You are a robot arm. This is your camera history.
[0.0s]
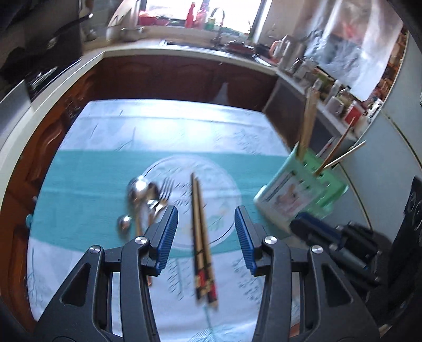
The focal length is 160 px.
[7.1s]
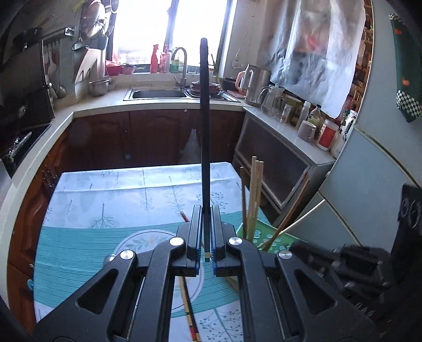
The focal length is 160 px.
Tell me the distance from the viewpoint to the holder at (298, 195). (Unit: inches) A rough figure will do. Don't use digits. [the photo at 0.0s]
Nine inches.
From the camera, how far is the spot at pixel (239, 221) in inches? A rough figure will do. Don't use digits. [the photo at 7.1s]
Sixteen inches.
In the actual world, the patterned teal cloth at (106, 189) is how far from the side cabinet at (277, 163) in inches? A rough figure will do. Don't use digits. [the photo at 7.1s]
Thirty-one inches.
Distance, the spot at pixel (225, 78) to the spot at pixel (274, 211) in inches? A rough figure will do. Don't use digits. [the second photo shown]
Forty-five inches.
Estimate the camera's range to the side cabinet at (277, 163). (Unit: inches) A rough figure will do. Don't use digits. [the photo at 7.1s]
Thirty-one inches.
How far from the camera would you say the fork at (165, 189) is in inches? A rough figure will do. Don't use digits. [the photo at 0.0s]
Eleven inches.
